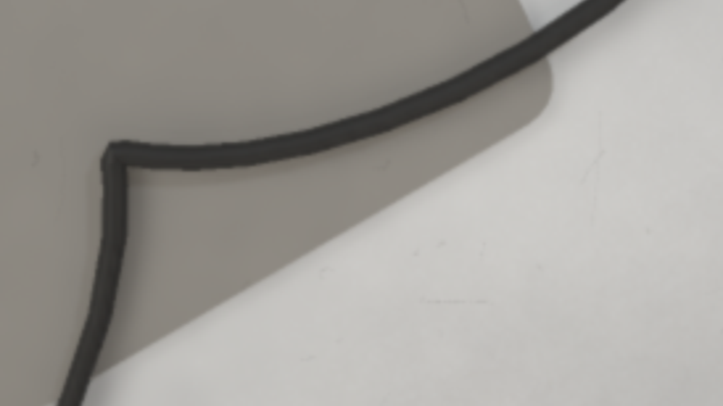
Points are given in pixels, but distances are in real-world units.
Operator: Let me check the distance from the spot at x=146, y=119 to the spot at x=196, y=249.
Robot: 3.4 cm
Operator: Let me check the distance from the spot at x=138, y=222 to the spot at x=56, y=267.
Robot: 2.4 cm
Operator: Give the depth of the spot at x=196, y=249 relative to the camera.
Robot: 20.5 cm
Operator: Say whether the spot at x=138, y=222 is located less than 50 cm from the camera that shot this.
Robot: yes
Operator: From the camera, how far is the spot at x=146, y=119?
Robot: 19.4 cm
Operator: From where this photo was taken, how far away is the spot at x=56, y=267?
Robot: 20.1 cm
